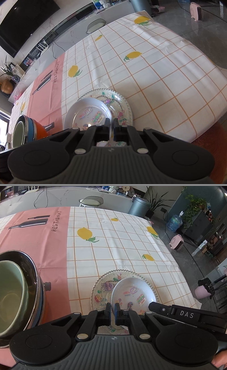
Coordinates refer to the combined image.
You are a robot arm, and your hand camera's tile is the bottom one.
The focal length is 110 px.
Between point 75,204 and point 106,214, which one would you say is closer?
point 106,214

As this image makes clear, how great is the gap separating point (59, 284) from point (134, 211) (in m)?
1.450

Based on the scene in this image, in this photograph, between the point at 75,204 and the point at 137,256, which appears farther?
the point at 75,204

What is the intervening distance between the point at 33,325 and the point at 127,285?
15.6 centimetres

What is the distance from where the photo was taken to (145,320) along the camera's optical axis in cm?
9.0

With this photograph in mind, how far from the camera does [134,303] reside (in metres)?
0.183

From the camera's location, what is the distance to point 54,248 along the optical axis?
0.734 ft

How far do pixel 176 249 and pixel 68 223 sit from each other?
4.916 feet

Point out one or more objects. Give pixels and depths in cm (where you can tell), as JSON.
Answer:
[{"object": "pink cloth strip printed RESTAURANT", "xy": [35, 242], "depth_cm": 21.3}, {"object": "pale green ceramic bowl", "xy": [10, 296]}, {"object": "bench", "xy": [127, 245], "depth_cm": 32.0}, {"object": "dark steel-rimmed bowl", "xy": [32, 276], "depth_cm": 9.3}]

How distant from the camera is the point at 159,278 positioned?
291 millimetres

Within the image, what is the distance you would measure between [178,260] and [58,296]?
1.481 meters

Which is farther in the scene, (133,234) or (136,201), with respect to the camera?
(136,201)

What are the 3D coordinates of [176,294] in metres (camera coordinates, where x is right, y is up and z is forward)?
(0.189, -0.041, 0.281)

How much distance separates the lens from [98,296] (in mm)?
181

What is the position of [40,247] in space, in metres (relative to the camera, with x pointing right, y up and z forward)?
(-0.186, 0.084, 0.211)

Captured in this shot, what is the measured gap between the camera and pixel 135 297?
0.186 m

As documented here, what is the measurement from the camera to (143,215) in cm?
124.3

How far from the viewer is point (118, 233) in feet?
1.121
